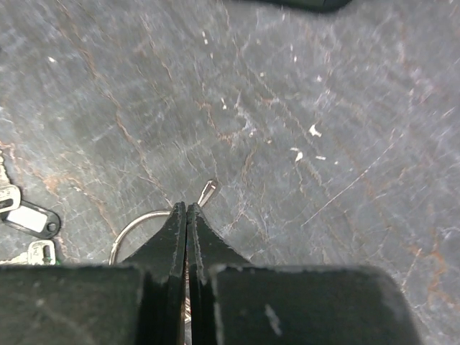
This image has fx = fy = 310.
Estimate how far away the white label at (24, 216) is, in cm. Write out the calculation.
Real size ≈ 3.0 cm
Edges: (10, 210), (45, 225)
Size in the image = sqrt((45 - 10)^2 + (225 - 210)^2) = 38 px
Distance = focal length * real size / size in the image = 310 * 3.0 / 38 = 24.5 cm
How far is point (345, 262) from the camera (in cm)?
23.7
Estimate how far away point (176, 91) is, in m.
0.258
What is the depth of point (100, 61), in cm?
26.2
